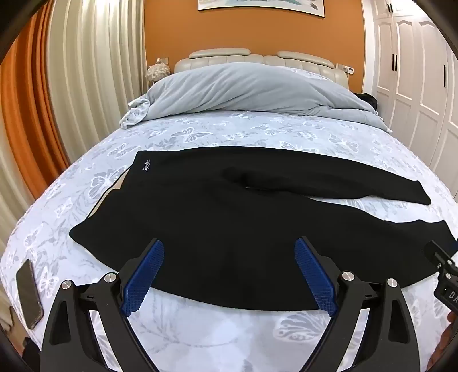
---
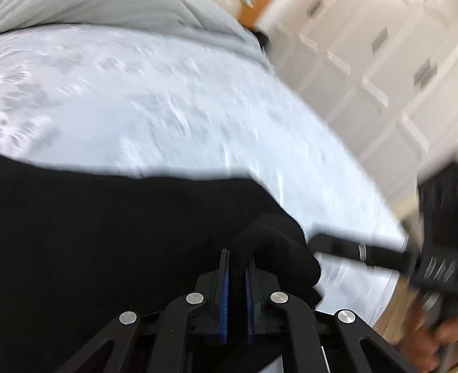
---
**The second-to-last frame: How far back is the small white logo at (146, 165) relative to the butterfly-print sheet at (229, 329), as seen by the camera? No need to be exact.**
0.26 m.

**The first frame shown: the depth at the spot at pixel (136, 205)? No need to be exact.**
0.29 m.

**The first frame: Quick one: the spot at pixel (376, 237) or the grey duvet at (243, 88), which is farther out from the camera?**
The grey duvet at (243, 88).

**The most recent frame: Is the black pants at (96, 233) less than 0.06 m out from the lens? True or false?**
False.

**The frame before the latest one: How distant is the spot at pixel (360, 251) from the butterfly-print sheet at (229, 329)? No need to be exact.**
0.22 m.

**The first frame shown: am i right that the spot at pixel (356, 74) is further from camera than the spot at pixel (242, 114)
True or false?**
True.

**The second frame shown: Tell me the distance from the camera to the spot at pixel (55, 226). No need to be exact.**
0.13 m.

